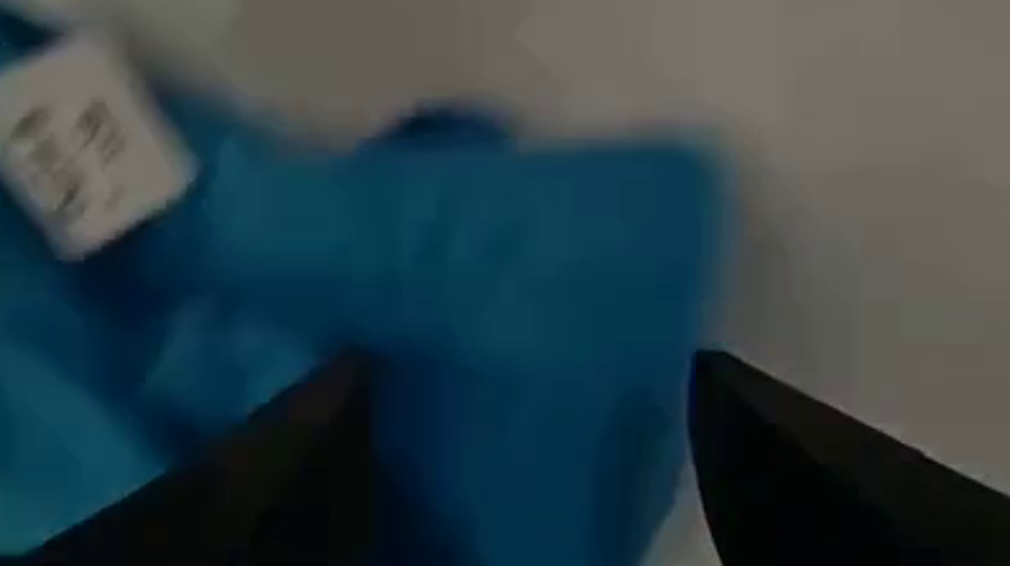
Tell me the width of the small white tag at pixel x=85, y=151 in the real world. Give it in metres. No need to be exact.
Roughly 0.04 metres.
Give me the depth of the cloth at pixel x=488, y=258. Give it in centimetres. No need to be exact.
Roughly 18 centimetres.
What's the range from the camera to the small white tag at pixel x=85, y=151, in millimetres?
Roughly 208 millimetres.
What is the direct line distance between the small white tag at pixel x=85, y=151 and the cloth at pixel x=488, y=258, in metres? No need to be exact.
Roughly 0.11 metres.
